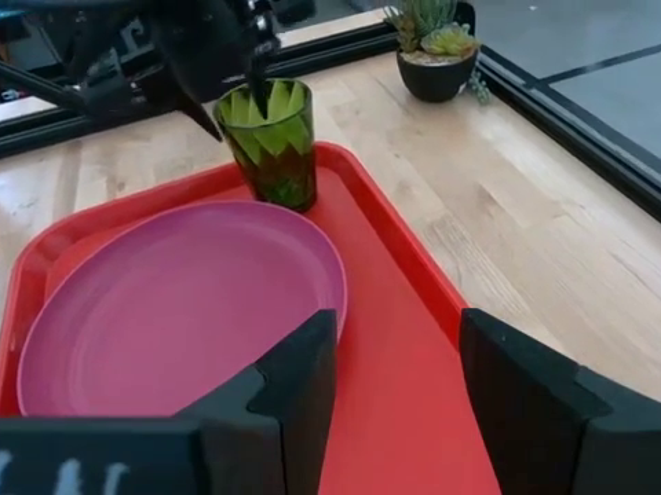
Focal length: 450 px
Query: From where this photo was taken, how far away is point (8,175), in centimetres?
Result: Somewhere near 61.1 cm.
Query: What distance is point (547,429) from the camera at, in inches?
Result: Approximately 2.5 in.
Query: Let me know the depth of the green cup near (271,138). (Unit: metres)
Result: Roughly 0.393 m.
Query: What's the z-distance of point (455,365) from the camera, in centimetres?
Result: Depth: 32.3 cm.
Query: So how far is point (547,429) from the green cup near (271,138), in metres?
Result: About 0.360 m, straight-line.
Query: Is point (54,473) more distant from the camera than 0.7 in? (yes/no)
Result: Yes.
